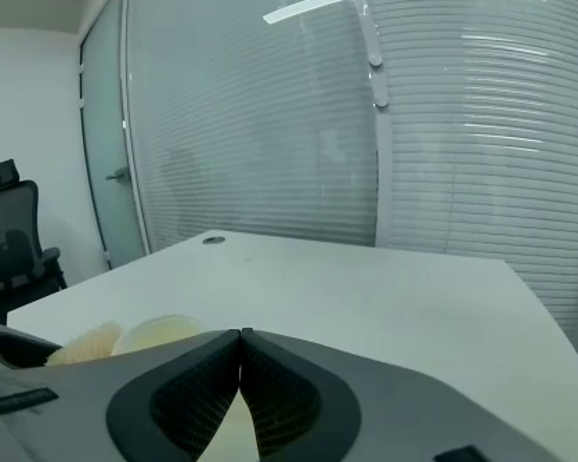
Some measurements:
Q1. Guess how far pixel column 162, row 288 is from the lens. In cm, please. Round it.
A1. Depth: 32 cm.

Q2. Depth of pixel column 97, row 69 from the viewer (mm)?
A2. The depth is 803 mm.

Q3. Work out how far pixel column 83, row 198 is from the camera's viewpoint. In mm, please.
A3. I'd say 1177 mm.

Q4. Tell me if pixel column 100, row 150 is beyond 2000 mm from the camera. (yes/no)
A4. No.

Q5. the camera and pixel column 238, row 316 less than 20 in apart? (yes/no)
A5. Yes.

